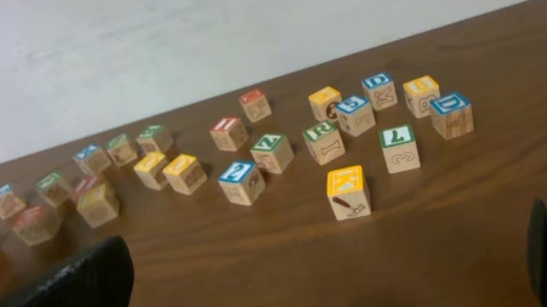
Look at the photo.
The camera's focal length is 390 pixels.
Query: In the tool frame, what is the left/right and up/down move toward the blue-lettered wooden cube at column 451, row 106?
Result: right by 12.2 centimeters, then down by 7.0 centimeters
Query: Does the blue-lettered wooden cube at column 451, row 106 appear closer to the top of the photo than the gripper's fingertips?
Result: yes
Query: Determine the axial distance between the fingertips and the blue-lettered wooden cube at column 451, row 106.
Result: about 27.3 centimeters
